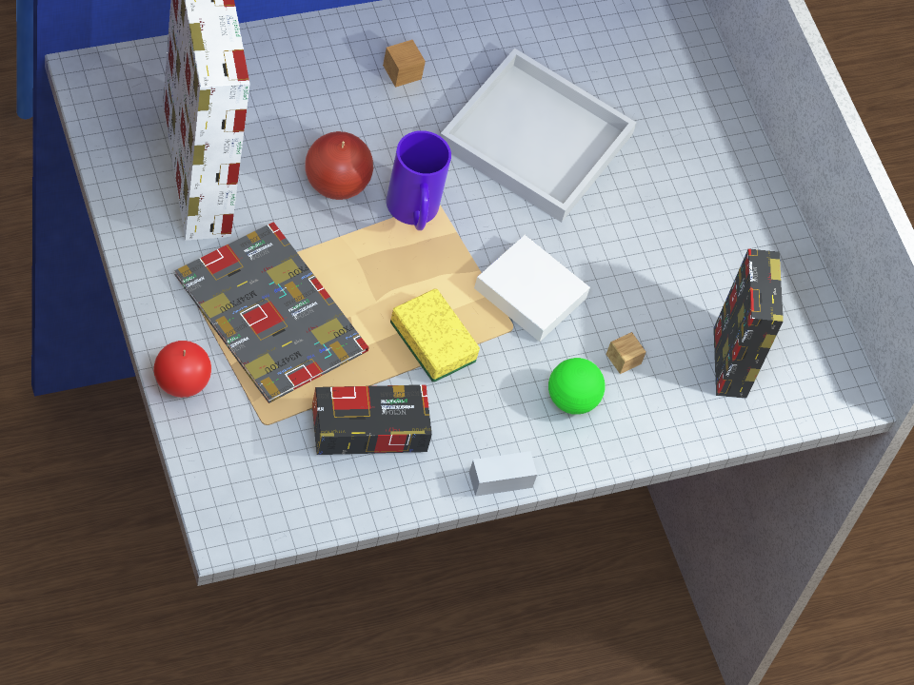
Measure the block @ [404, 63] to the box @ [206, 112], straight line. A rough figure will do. 0.4 metres
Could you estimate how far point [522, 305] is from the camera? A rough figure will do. 3.0 metres
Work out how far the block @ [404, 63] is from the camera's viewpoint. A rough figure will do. 3.2 metres
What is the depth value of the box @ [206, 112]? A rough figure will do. 2.8 metres
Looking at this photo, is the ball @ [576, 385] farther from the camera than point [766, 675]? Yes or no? no
